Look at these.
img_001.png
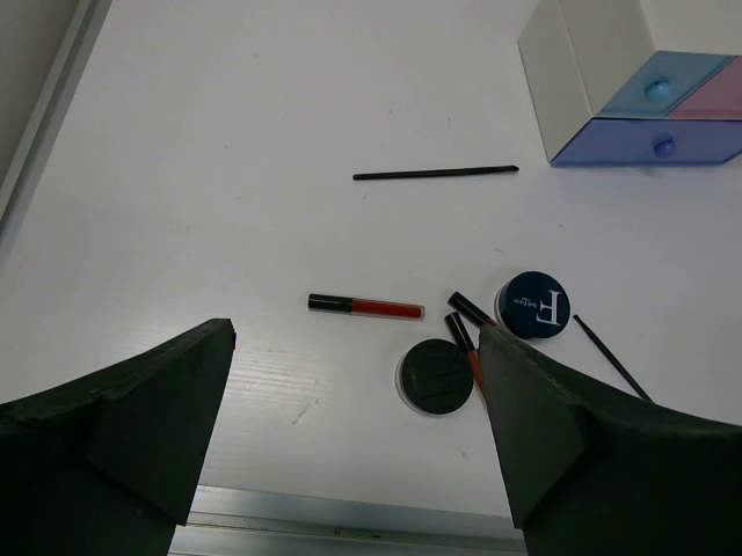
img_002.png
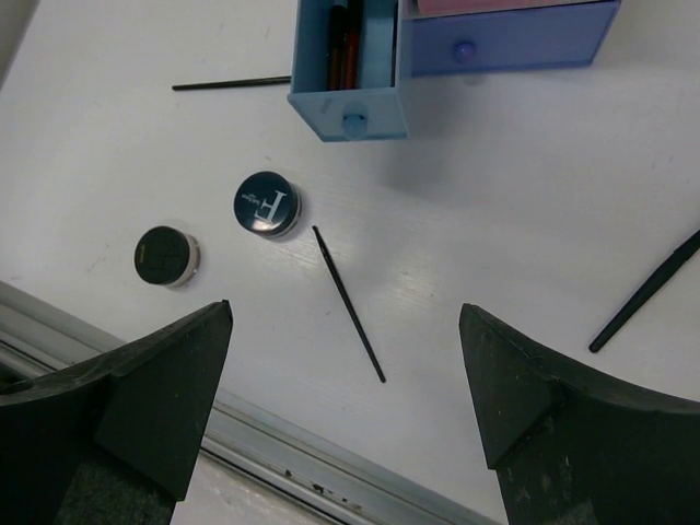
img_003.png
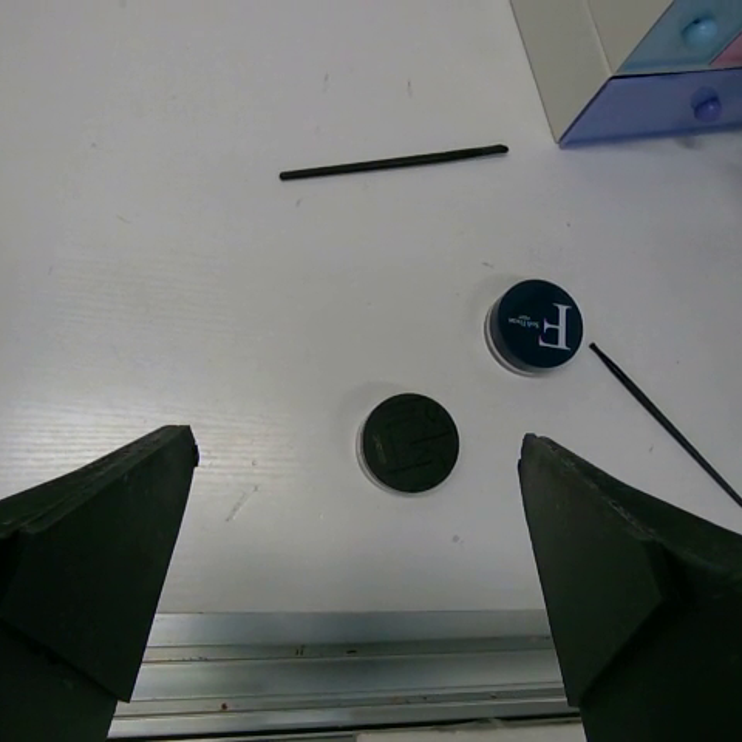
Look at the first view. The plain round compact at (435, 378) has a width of 63 mm.
